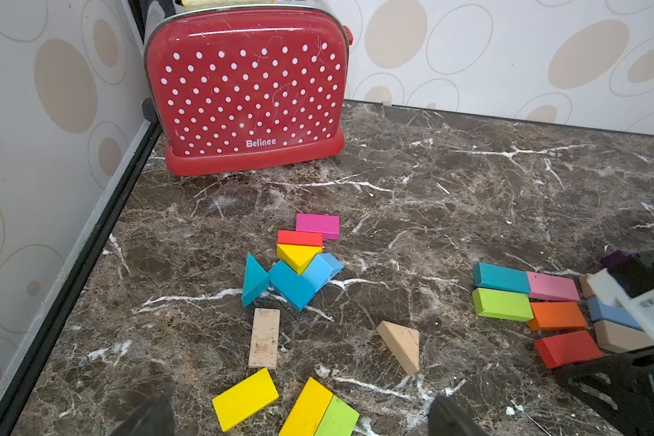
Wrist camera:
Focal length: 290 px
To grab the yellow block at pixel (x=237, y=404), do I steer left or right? left
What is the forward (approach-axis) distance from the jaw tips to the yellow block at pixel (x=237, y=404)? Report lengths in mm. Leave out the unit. 129
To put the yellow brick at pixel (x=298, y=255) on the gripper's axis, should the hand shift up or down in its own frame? down
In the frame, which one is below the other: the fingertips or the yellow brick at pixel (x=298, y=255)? The fingertips
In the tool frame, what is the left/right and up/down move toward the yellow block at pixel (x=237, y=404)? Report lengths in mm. left by 58 and down by 172
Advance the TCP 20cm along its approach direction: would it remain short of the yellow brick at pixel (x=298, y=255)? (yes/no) Yes
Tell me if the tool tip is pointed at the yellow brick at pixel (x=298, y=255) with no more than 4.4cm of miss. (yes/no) No
